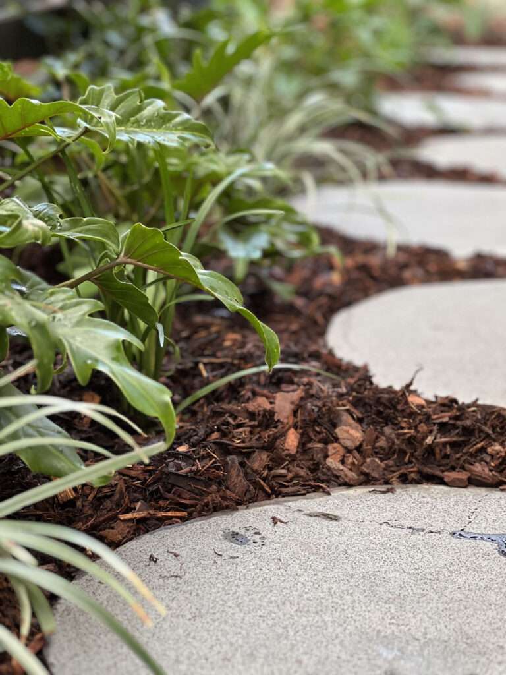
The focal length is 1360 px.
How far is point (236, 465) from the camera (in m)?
1.060
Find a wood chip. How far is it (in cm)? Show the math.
Position in the image: (151, 514)
Edge pixels: (118, 516), (187, 513)
Size in pixels = sqrt((187 - 118)**2 + (516 - 513)**2) = 69 px
Real size ~ 5.2 cm
Depth = focal length * real size / size in pixels = 1360 * 5.2 / 69 = 102.5 cm
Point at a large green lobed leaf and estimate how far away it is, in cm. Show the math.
Position in the image: (195, 275)
Edge pixels: (129, 232), (279, 341)
Size in pixels = sqrt((279 - 129)**2 + (341 - 232)**2) = 185 px
Real size ~ 13.5 cm
Depth = focal length * real size / size in pixels = 1360 * 13.5 / 185 = 99.2 cm
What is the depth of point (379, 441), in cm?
112.3
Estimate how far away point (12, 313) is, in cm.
88.5
